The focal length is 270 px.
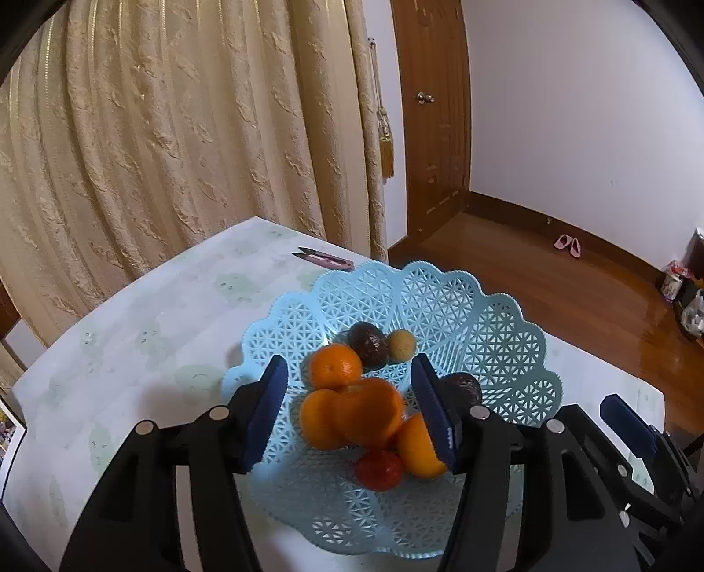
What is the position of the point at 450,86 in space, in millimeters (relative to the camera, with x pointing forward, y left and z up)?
(1320, -665, 1352)

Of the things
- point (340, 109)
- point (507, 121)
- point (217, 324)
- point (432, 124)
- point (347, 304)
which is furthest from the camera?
point (507, 121)

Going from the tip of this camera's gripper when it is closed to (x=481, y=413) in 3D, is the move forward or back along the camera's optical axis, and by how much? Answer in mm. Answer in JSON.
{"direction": "back", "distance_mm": 59}

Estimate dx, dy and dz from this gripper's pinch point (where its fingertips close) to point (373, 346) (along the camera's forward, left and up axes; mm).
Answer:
(61, -17, -5)

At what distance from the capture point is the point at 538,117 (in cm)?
130.7

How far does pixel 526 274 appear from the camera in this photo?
1.442 meters

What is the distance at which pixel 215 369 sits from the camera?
22.7 centimetres

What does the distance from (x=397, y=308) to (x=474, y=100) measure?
223.5cm

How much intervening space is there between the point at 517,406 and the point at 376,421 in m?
0.096

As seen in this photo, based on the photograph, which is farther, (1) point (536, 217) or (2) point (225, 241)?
(1) point (536, 217)

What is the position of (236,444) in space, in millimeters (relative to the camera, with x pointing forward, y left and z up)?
(64, 33, -44)

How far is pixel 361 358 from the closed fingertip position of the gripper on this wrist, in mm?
64

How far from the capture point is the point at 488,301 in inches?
7.63

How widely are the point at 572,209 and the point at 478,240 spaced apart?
883 mm

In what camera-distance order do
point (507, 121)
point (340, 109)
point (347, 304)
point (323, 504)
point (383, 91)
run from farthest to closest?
1. point (507, 121)
2. point (383, 91)
3. point (340, 109)
4. point (347, 304)
5. point (323, 504)

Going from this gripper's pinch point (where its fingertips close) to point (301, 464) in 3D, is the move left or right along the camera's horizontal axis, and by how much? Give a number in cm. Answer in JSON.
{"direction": "left", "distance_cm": 2.9}

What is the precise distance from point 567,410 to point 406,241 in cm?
155.6

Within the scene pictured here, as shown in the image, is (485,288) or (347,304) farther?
(485,288)

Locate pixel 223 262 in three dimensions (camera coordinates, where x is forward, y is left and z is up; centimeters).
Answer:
(37.6, 19.0, 4.3)

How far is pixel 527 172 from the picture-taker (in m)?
1.627

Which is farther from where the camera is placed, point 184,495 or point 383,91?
point 383,91

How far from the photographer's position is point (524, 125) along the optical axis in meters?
1.431

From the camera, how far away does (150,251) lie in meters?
0.546

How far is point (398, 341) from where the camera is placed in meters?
0.203

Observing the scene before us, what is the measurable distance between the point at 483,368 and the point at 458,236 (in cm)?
185.9

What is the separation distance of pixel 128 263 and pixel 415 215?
1461mm

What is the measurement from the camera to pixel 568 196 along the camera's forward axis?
147.1 centimetres
